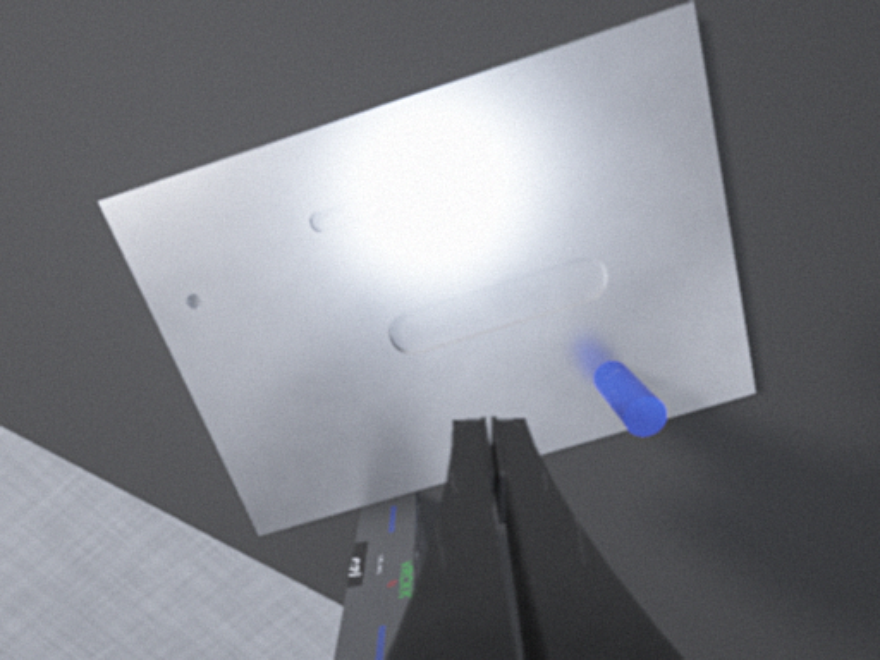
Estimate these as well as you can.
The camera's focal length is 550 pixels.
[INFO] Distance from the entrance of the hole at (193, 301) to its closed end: 3 mm
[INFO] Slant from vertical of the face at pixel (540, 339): 90 deg
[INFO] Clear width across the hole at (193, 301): 6 mm
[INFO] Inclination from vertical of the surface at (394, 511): 0 deg
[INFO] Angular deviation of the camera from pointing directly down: 17 deg
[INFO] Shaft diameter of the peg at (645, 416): 14 mm
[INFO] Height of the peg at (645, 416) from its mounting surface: 34 mm
